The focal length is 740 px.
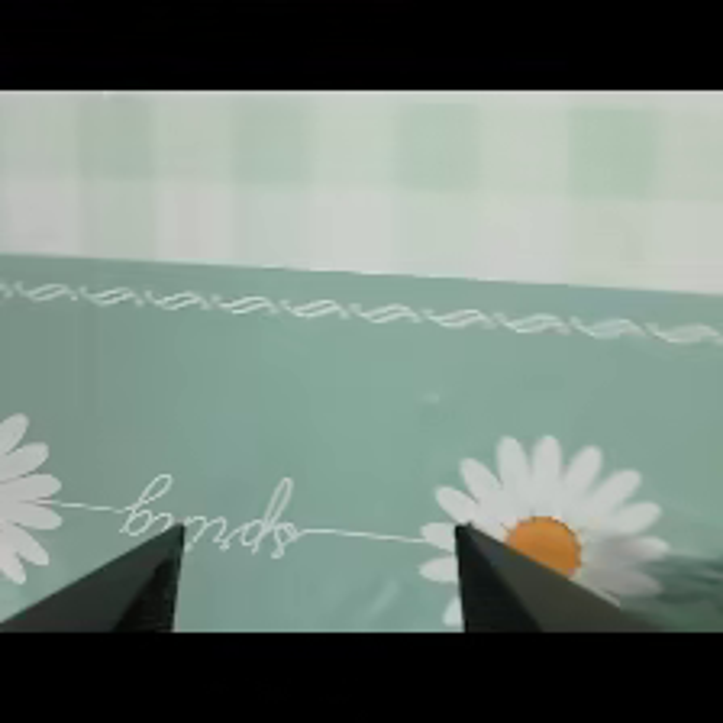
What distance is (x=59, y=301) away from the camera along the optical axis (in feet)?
1.280

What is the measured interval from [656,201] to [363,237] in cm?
13.9

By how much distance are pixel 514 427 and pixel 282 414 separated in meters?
0.119

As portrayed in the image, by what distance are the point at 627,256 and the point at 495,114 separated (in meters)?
0.093

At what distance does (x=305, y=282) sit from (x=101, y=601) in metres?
0.255

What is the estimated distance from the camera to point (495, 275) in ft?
1.194

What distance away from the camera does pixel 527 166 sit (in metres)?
0.355

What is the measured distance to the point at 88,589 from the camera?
0.488 ft

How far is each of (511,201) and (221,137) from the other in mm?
146

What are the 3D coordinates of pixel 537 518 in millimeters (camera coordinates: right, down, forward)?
(115, 60, 380)

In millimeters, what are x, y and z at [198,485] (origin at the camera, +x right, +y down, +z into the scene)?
(-62, 45, 397)

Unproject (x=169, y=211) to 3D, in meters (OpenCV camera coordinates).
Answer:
(-0.074, -0.097, 0.376)

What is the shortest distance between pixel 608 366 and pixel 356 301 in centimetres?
12.8

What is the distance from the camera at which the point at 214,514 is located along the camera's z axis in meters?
0.399

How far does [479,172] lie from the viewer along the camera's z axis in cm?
35.8

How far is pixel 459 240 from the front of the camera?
363 millimetres

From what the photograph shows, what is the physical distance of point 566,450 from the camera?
0.374 metres

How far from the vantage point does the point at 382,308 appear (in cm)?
37.2
